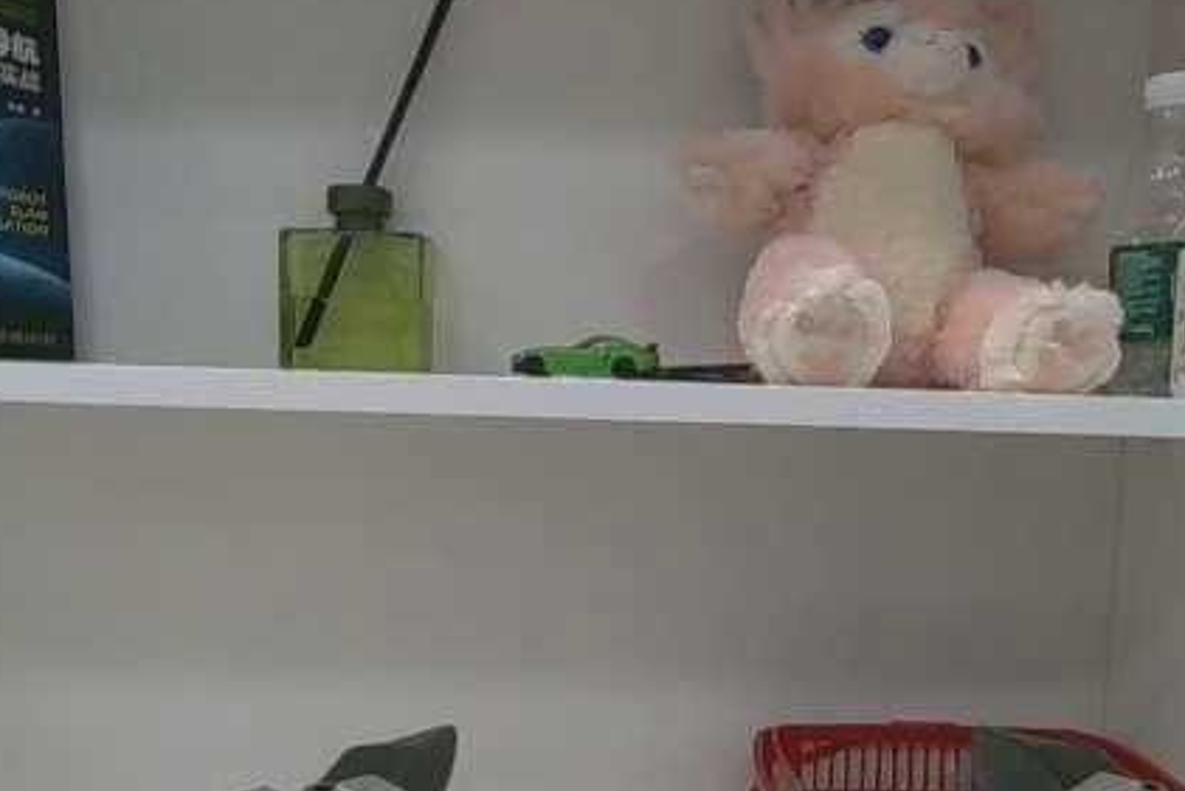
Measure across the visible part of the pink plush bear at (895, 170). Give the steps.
Physical size ≈ 22.6 cm
Edges: (688, 170), (1073, 170)
Apparent size = 1073 - 688 = 385 px
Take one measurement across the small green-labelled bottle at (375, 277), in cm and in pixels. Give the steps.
Physical size ≈ 9.3 cm
Edges: (280, 277), (429, 277)
Apparent size = 429 - 280 = 149 px
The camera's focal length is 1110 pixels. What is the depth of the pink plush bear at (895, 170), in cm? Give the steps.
Depth = focal length * physical size / apparent size = 1110 * 22.6 / 385 = 65.2 cm
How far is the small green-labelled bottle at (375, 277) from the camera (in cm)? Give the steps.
Depth = focal length * physical size / apparent size = 1110 * 9.3 / 149 = 69.3 cm
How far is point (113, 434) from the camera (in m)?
0.734
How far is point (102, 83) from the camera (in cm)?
70.7
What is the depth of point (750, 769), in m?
0.771
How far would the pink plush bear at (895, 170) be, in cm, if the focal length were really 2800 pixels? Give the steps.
Depth = focal length * physical size / apparent size = 2800 * 22.6 / 385 = 164.4 cm
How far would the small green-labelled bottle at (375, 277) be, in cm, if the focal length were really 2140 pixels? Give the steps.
Depth = focal length * physical size / apparent size = 2140 * 9.3 / 149 = 133.6 cm
